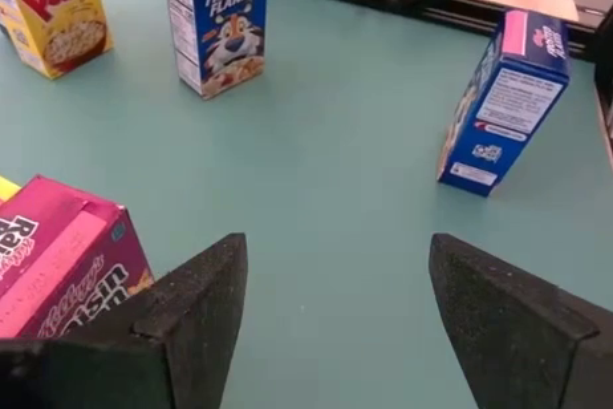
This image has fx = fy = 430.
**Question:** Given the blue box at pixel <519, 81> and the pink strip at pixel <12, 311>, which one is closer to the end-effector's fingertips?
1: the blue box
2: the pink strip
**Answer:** 2

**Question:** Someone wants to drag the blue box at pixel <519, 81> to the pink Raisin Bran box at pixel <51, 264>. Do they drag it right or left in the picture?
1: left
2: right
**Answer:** 1

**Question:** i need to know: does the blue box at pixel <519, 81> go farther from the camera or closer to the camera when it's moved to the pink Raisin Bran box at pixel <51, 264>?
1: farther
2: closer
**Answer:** 2

